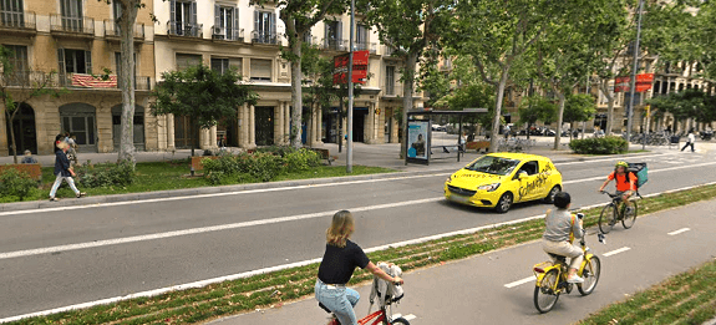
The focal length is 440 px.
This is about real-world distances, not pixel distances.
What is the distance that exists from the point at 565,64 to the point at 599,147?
6.05m

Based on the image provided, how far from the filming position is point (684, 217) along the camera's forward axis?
11.4 m

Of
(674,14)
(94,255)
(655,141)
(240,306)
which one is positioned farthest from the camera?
(655,141)

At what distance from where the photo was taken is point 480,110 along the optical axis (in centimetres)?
2151

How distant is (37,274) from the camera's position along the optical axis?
6.67 meters

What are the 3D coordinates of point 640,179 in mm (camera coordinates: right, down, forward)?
(6548, 412, 10371)

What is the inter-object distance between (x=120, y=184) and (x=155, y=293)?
9583 millimetres

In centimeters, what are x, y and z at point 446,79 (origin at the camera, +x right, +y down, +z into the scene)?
(1037, -980, 5219)

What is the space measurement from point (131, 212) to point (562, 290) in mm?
10057

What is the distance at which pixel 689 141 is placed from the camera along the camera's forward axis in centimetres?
3372

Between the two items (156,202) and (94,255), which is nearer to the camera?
(94,255)

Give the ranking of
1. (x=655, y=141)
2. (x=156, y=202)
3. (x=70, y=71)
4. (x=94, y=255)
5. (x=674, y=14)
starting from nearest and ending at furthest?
(x=94, y=255) < (x=156, y=202) < (x=70, y=71) < (x=674, y=14) < (x=655, y=141)

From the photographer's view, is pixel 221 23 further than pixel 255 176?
Yes

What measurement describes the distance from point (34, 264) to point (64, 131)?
76.8 feet

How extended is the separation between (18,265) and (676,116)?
6860 centimetres

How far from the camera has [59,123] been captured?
2613 cm

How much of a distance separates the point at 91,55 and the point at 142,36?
3201 millimetres

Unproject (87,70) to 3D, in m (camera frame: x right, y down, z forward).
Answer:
(-16.61, -5.65, 26.54)

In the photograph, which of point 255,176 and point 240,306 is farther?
point 255,176

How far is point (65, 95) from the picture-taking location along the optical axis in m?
26.0

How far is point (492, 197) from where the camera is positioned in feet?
37.7

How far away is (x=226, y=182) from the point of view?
15.5 m

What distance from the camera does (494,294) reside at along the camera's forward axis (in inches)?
246
